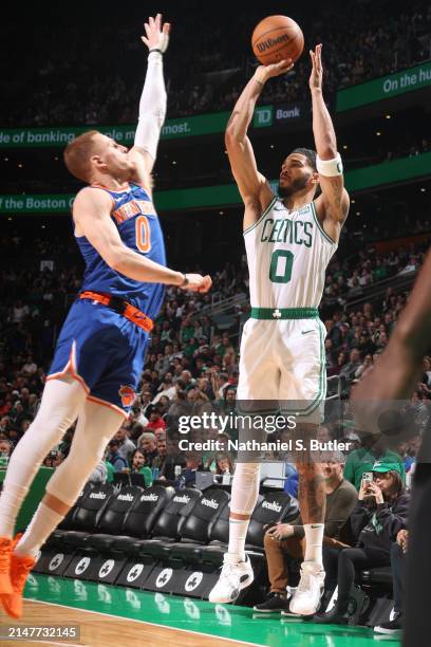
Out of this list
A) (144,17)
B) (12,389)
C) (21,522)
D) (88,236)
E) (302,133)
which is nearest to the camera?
(88,236)

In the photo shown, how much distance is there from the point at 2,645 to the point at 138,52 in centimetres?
2888

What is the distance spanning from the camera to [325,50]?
28031mm

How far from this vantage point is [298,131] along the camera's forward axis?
26781 mm

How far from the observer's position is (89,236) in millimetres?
4957

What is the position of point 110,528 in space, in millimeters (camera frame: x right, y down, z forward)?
(-1208, 2349, 11117)

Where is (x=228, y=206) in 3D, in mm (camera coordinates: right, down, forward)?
(380, -3358, 27828)

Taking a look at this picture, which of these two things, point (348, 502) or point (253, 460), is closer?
point (253, 460)

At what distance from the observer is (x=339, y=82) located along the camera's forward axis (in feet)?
83.9

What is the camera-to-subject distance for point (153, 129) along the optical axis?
557 cm

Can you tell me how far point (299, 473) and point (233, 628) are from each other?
105 inches

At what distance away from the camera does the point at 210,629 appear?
25.4ft

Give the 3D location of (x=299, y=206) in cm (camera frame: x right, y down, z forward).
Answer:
(52, -73, 602)

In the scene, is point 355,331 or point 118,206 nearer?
point 118,206

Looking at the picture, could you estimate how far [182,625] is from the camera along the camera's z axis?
8.06 metres

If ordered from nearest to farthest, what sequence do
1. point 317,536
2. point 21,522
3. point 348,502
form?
point 317,536 < point 348,502 < point 21,522

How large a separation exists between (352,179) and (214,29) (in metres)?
9.89

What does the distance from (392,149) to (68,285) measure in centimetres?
1066

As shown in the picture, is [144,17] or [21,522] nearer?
[21,522]

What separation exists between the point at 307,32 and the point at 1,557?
27.4 meters

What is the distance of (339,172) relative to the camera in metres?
5.77

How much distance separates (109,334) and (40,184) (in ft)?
89.6

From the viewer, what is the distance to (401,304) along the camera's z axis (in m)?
17.3
